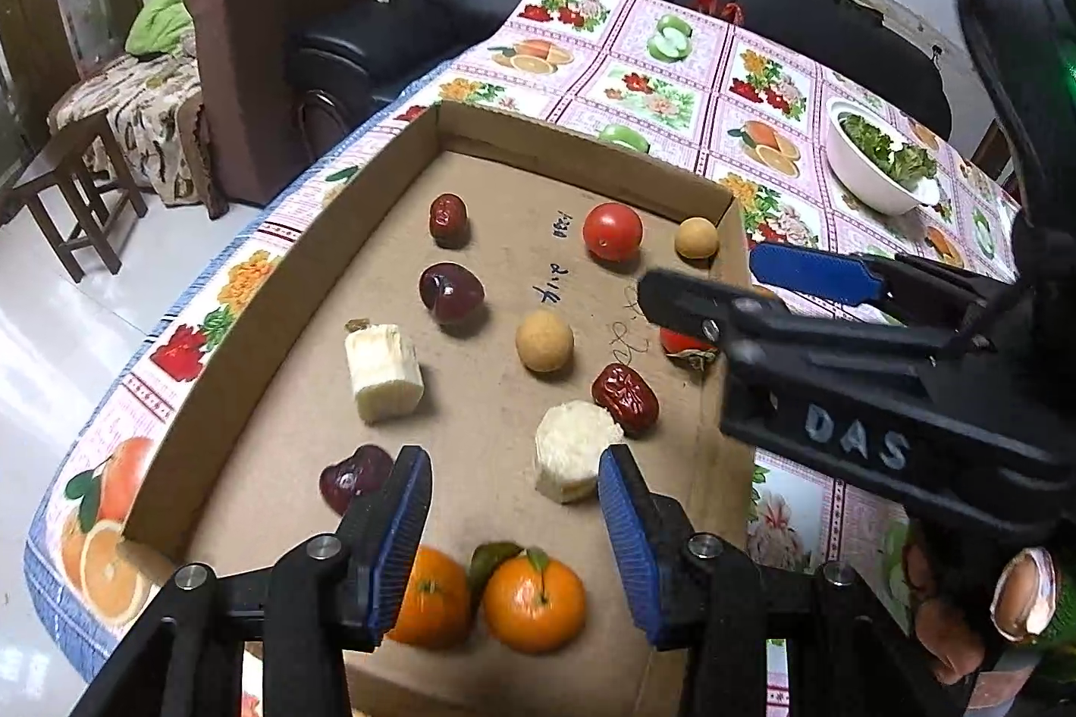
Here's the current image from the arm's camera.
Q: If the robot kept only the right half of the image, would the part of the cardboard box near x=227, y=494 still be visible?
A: No.
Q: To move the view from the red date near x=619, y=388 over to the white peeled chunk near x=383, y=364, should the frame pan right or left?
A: Left.
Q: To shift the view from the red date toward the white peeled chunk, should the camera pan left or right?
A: Left.
